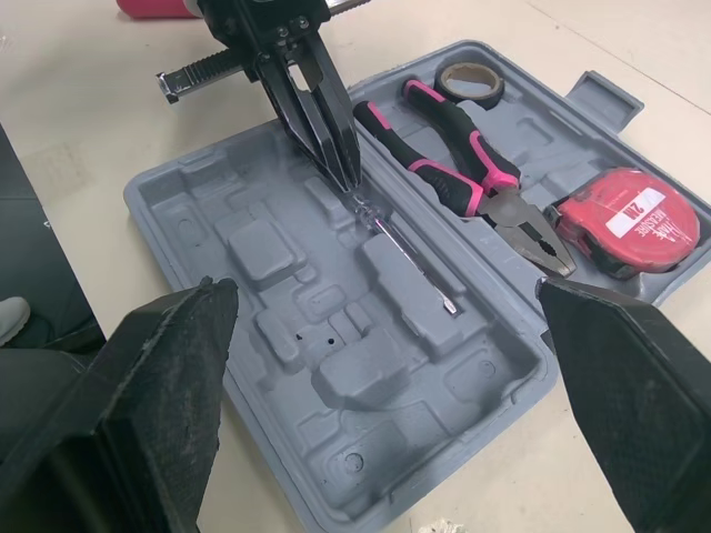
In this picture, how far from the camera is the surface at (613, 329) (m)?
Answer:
About 0.072 meters.
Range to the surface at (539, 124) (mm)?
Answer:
About 261 millimeters.
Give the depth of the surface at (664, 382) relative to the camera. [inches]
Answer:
About 2.4 inches.
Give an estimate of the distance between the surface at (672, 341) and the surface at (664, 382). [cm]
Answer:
About 0.8 centimeters.
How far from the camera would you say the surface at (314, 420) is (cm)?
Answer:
About 16.7 centimeters.
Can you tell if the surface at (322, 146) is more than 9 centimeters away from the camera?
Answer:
Yes.
